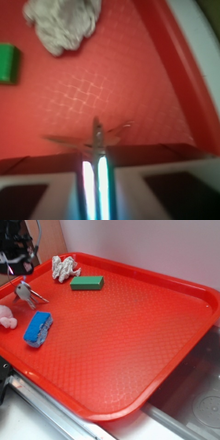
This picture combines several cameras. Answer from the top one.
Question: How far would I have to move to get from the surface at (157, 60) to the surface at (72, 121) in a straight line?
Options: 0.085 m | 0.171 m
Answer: 0.085 m

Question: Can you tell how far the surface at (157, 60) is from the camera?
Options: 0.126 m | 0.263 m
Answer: 0.126 m

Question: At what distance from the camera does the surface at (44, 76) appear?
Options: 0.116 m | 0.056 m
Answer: 0.116 m

